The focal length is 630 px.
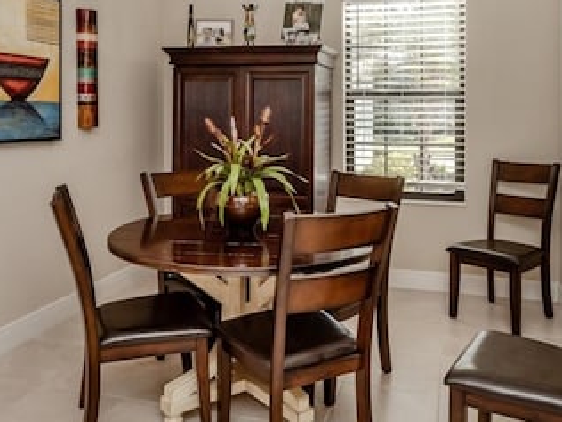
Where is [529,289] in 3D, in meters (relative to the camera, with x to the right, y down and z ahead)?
(1.68, 0.52, 4.35)

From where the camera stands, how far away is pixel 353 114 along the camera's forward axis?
15.1ft

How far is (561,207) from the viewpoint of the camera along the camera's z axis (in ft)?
13.7

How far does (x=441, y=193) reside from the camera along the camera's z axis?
4.50m

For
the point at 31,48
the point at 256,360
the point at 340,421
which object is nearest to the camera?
the point at 256,360

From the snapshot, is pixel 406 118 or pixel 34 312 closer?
pixel 34 312

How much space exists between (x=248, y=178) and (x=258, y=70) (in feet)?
5.56

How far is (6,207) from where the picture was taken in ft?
11.1

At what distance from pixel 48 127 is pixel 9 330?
115 centimetres

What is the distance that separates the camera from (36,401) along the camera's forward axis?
111 inches

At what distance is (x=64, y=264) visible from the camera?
3913 millimetres

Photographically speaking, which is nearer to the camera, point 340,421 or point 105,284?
point 340,421

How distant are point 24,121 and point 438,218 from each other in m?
2.81

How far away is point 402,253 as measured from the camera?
4.60 meters

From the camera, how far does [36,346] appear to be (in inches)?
137

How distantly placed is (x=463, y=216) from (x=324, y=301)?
103 inches

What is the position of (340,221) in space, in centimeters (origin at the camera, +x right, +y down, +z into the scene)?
(19, 3, 203)

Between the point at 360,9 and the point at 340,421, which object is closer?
the point at 340,421

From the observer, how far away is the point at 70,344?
3490mm

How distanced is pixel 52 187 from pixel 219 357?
1.85 metres

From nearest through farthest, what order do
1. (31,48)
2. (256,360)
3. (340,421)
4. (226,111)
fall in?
(256,360) < (340,421) < (31,48) < (226,111)

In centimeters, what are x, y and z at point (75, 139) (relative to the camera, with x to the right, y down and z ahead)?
(-130, -45, 393)
